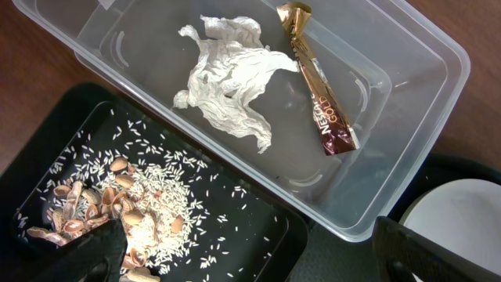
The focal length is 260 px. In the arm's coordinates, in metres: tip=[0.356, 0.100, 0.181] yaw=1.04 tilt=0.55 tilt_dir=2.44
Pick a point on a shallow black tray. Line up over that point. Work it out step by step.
Shallow black tray: pixel (81, 116)
Going straight down, the gripper lands at: (232, 187)
Gap right in the image ≈ -0.160 m
Gap up in the image ≈ 0.073 m
Image right, in the arm's axes = (cos(yaw), sin(yaw)) = (cos(1.04), sin(1.04)) = (0.506, 0.862)
Image up, in the arm's axes = (-sin(yaw), cos(yaw)) = (-0.862, 0.506)
Move = gap right * image right + gap up * image up = -0.160 * (0.506, 0.862) + 0.073 * (-0.862, 0.506) = (-0.144, -0.101) m
New position = tip + move = (0.356, 0.100) + (-0.144, -0.101) = (0.212, -0.001) m
Distance to move = sqrt((-0.144)^2 + (-0.101)^2) = 0.176 m
Already lined up (within 0.02 m)? 0.176 >= 0.02, so no
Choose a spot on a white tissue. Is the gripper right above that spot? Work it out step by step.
White tissue: pixel (236, 67)
Going straight down, the gripper lands at: (232, 187)
Gap right in the image ≈ 0.000 m
Gap up in the image ≈ 0.116 m
Image right, in the arm's axes = (cos(yaw), sin(yaw)) = (cos(1.04), sin(1.04)) = (0.506, 0.862)
Image up, in the arm's axes = (-sin(yaw), cos(yaw)) = (-0.862, 0.506)
Move = gap right * image right + gap up * image up = 0.000 * (0.506, 0.862) + 0.116 * (-0.862, 0.506) = (-0.100, 0.059) m
New position = tip + move = (0.356, 0.100) + (-0.100, 0.059) = (0.256, 0.159) m
Distance to move = sqrt((-0.100)^2 + 0.059^2) = 0.116 m
Lined up (within 0.02 m)? 0.116 >= 0.02, so no
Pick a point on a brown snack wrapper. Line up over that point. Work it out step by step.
Brown snack wrapper: pixel (340, 142)
Going straight down, the gripper lands at: (232, 187)
Gap right in the image ≈ 0.113 m
Gap up in the image ≈ 0.049 m
Image right, in the arm's axes = (cos(yaw), sin(yaw)) = (cos(1.04), sin(1.04)) = (0.506, 0.862)
Image up, in the arm's axes = (-sin(yaw), cos(yaw)) = (-0.862, 0.506)
Move = gap right * image right + gap up * image up = 0.113 * (0.506, 0.862) + 0.049 * (-0.862, 0.506) = (0.015, 0.122) m
New position = tip + move = (0.356, 0.100) + (0.015, 0.122) = (0.371, 0.222) m
Distance to move = sqrt(0.015^2 + 0.122^2) = 0.123 m
Already lined up (within 0.02 m)? 0.123 >= 0.02, so no
